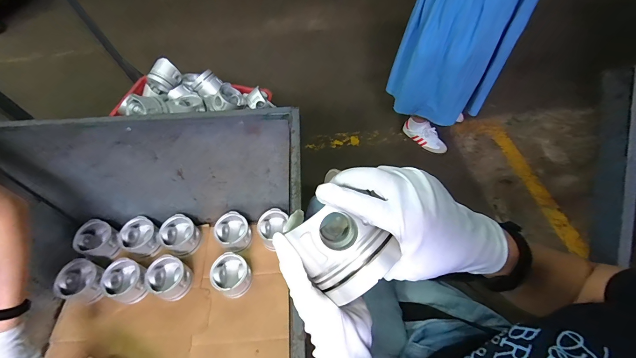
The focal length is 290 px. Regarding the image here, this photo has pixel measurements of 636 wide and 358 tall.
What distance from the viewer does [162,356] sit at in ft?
2.522

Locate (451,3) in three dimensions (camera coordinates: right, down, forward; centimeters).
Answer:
(39.0, -51.3, 85.9)

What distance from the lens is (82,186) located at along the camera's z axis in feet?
2.490

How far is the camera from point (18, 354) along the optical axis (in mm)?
576

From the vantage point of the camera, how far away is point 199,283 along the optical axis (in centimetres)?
86.5

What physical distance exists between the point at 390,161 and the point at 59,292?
4.017 ft

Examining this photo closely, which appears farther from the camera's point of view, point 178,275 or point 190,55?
point 190,55

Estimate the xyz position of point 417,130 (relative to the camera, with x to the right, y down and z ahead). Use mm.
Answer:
(459, -223, 1352)

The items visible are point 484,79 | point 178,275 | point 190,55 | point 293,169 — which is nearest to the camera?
point 293,169

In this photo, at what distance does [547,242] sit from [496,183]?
0.937 feet

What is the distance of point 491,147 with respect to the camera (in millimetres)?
1361

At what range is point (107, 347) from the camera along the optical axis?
774 mm

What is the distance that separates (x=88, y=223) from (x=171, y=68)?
23.48 inches

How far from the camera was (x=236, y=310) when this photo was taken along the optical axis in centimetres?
82.5

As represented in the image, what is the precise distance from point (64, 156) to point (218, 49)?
5.922 feet

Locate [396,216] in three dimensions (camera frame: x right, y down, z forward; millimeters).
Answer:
(66, 31, 246)

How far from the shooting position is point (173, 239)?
0.902m

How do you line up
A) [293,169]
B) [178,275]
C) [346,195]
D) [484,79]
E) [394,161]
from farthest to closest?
1. [394,161]
2. [484,79]
3. [178,275]
4. [293,169]
5. [346,195]

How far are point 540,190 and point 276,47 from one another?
1873mm

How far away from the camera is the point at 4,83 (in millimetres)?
1167

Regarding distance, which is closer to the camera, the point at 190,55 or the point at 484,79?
the point at 484,79

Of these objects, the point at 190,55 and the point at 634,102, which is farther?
the point at 190,55

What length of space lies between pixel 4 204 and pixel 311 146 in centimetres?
101.9
